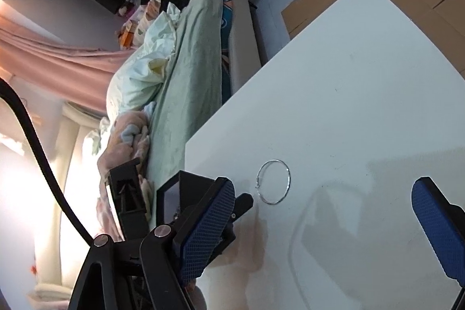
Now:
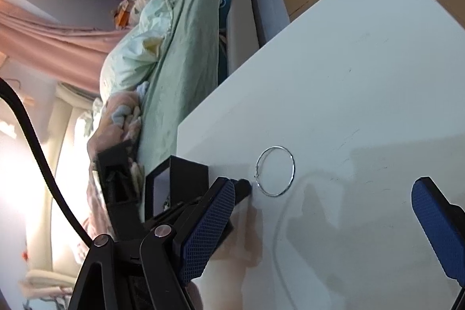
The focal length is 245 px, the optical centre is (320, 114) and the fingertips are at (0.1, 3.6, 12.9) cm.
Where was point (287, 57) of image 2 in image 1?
[283, 77]
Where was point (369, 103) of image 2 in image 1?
[356, 119]
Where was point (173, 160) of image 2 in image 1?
[182, 175]
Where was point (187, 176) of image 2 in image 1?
[195, 189]
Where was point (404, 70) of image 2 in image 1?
[385, 87]
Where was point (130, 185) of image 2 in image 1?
[139, 196]
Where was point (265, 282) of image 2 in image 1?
[267, 285]
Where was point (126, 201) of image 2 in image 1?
[135, 210]
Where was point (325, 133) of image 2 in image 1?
[316, 147]
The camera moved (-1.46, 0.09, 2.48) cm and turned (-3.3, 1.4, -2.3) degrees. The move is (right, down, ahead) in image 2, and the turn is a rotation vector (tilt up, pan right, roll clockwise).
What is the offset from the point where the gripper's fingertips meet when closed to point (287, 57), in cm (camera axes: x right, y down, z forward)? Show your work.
In image 1: (283, 77)
Lens distortion: small
Corrected for the turn = (283, 77) rotated by (3.3, -1.4, 2.3) degrees = (278, 61)
Parallax in x = 278 - 287 = -9 px, too small to triangulate
Depth by eye ≈ 27.8 cm
Right of the camera = (x - centre x) * depth / focal length = (287 - 320) * 27.8 / 245 = -3.7 cm
Down from the camera = (y - centre y) * depth / focal length = (57 - 114) * 27.8 / 245 = -6.5 cm
Offset = (right, down, depth) - fingertips = (-3.7, -6.5, 27.8) - (0.1, 3.6, 12.9) = (-3.8, -10.1, 14.9) cm
Would the fingertips close on that exact spot? no
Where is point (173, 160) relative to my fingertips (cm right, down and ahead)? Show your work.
In image 1: (182, 175)
Lens distortion: too large to triangulate
Depth by eye ≈ 25.8 cm
Right of the camera ≈ -18.0 cm
Down from the camera ≈ 5.7 cm
Offset = (right, down, depth) - fingertips = (-18.0, 5.7, 25.8) - (0.1, 3.6, 12.9) = (-18.1, 2.1, 12.9) cm
Would the fingertips close on that exact spot? no
